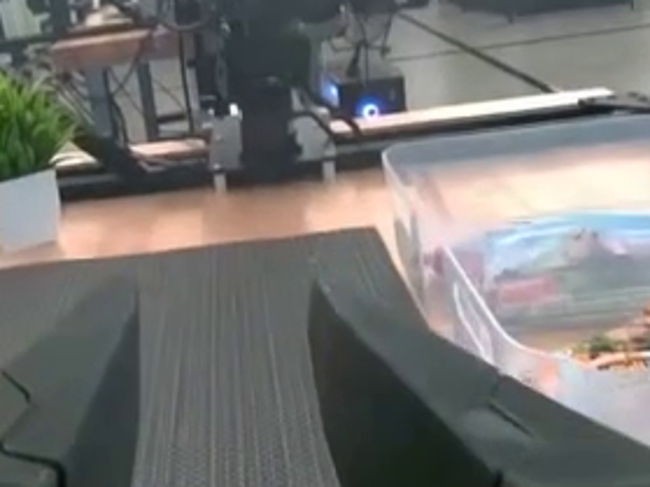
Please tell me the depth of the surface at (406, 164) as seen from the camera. About 718 mm.
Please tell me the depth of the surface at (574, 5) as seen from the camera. About 5152 mm.
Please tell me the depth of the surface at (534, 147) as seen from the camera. About 734 mm.
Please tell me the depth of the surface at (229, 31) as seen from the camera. About 638 mm.
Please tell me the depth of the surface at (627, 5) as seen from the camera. About 5232 mm.
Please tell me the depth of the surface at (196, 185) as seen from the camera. About 758 mm.
